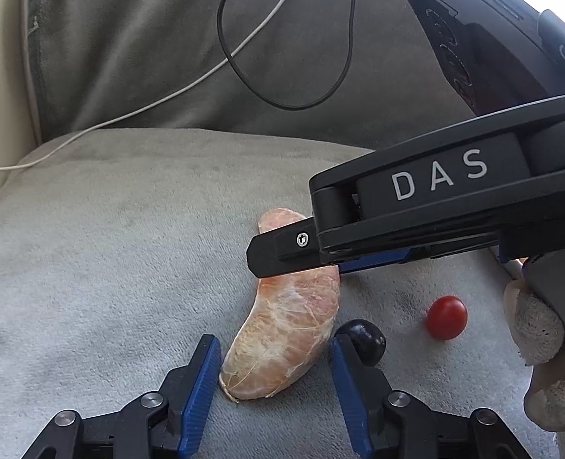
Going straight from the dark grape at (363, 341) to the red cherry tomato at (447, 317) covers 2.2 in.
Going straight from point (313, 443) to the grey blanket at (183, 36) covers 10.8 in.
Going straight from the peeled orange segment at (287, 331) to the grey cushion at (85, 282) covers 4.0 in.
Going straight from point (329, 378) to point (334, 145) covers 8.3 in.
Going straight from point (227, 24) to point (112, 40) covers 3.7 in.
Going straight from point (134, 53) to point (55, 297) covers 7.6 in.
